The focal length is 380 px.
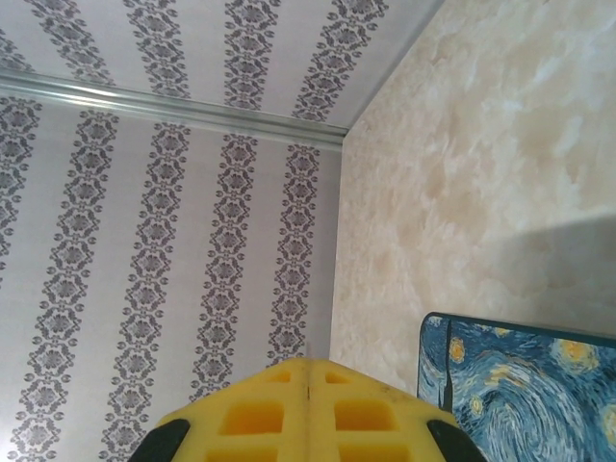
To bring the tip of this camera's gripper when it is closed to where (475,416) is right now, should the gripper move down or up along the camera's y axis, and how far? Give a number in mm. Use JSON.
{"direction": "down", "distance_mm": 48}

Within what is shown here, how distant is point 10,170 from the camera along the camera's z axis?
674 mm

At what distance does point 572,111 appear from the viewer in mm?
228

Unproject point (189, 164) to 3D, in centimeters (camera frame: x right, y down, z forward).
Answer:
(-23.5, -14.0, 74.7)

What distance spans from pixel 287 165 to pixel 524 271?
59.5 centimetres

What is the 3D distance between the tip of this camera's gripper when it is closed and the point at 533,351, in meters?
0.10

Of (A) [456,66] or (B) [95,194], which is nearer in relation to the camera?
(A) [456,66]

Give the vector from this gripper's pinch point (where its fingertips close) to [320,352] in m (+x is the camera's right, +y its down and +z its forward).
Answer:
(0.022, 0.191, 0.635)

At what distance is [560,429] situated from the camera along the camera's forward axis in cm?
12.9

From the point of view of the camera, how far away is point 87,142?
711 millimetres

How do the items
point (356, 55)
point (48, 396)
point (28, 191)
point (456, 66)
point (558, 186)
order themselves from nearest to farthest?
point (558, 186)
point (456, 66)
point (356, 55)
point (48, 396)
point (28, 191)

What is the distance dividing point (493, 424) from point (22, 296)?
75.2 centimetres

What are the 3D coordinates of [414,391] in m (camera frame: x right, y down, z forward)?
(0.105, 0.155, 0.374)

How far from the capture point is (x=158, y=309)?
69.1cm

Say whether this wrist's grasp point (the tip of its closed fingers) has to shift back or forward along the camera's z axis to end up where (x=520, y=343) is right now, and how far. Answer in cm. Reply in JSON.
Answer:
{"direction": "forward", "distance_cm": 5.8}

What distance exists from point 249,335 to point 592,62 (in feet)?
2.10

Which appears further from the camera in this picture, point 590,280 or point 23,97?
point 23,97

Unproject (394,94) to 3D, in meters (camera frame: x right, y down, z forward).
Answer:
(0.118, -0.192, 0.517)

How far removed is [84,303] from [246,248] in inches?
11.93

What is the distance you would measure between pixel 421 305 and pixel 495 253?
11.8 cm

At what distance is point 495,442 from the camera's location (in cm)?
15.8

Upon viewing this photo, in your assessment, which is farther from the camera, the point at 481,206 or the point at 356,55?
the point at 356,55

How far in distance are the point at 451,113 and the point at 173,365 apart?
0.61 m

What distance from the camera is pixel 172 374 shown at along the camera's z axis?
67.7 cm

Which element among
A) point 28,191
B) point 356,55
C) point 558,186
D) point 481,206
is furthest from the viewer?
point 28,191

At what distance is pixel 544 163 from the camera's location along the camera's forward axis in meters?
0.24

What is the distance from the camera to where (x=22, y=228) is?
664 mm
